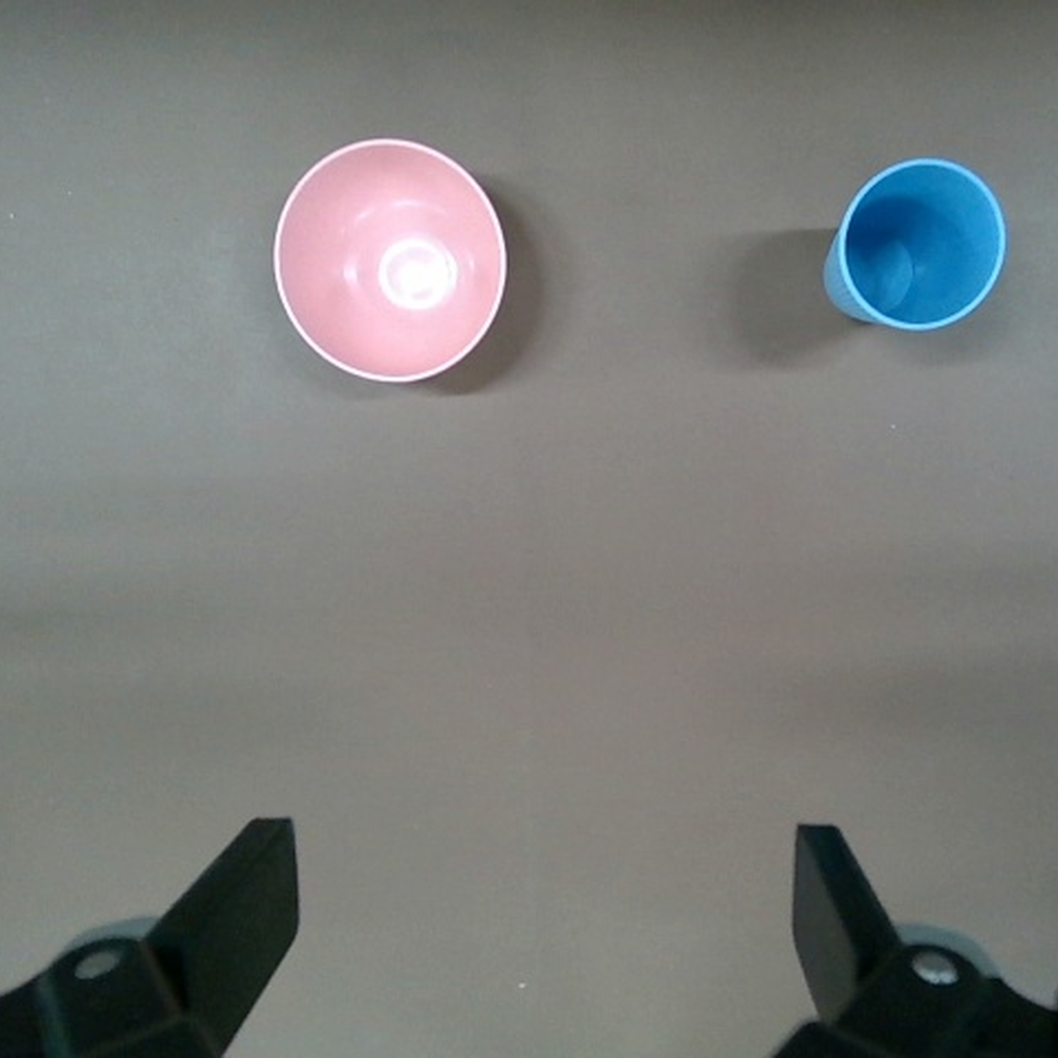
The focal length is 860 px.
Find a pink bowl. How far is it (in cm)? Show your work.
Pixel: (389, 261)
Opposite edges: (380, 377), (398, 141)
Span in the image = √((398 - 380)² + (377 - 141)²) = 237 px
True span ≈ 13.4 cm
Distance from the camera = focal length × true span / span in the image = 860 × 13.4 / 237 = 48.6 cm
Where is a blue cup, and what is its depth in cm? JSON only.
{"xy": [920, 243], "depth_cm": 50.4}
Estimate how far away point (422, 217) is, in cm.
52.1
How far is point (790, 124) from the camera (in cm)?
51.7
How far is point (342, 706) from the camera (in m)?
0.591
